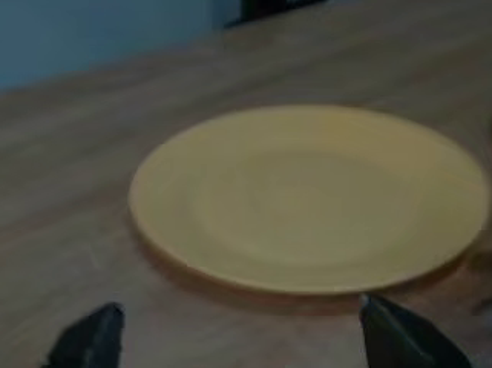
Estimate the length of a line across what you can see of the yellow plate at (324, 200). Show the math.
True span ≈ 20.4 cm
Edges: (131, 200), (489, 200)
Span in pixels = 489 - 131 = 358 px
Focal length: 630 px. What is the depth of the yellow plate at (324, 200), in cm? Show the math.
Depth = focal length · true span / span in pixels = 630 · 20.4 / 358 = 35.9 cm
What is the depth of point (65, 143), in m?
0.483
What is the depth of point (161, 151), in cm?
43.1
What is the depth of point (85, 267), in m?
0.352
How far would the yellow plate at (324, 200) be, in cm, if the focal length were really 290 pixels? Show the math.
Depth = focal length · true span / span in pixels = 290 · 20.4 / 358 = 16.5 cm
